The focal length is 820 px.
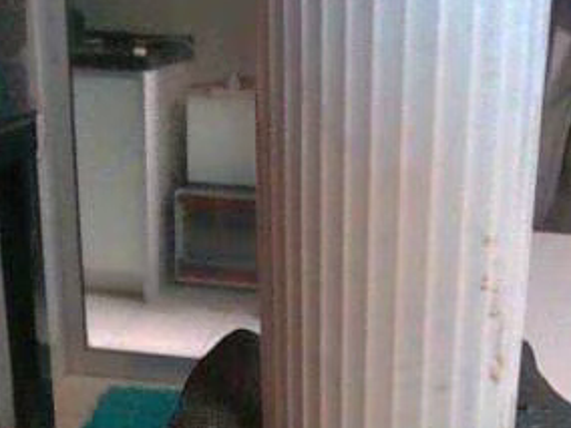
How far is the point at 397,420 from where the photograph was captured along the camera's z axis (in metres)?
0.06

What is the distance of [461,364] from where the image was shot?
61mm

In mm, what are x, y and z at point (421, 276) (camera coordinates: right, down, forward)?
(10, 5, 60)

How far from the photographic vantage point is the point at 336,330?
0.06 meters

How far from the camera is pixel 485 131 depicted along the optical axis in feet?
0.20

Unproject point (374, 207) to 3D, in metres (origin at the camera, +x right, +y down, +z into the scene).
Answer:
(0.007, 0.000, 0.061)

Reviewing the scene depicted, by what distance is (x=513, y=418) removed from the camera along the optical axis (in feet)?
0.22

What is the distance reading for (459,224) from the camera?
0.06 m

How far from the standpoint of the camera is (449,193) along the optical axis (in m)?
0.06

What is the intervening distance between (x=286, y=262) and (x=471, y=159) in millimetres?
16

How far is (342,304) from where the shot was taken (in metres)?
0.06

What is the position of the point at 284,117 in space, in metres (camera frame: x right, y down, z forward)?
(0.000, -0.007, 0.064)

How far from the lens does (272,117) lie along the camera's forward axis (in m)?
0.07
